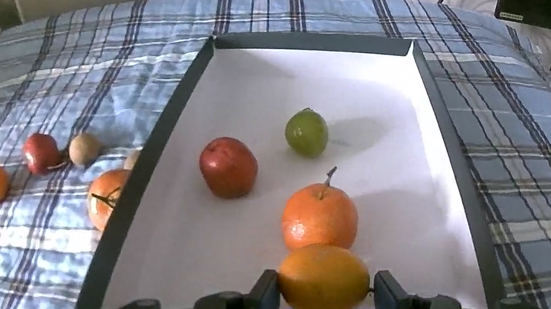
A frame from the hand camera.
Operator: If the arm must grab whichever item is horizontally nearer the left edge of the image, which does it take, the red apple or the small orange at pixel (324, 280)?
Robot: the red apple
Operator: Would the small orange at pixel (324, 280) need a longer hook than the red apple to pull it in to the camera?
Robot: no
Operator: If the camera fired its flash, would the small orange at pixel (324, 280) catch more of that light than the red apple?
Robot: yes
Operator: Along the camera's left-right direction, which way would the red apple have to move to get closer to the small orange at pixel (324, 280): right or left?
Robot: right
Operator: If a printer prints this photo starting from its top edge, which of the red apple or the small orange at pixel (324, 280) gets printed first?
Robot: the red apple
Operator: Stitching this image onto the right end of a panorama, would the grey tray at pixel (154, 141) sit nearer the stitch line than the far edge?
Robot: yes
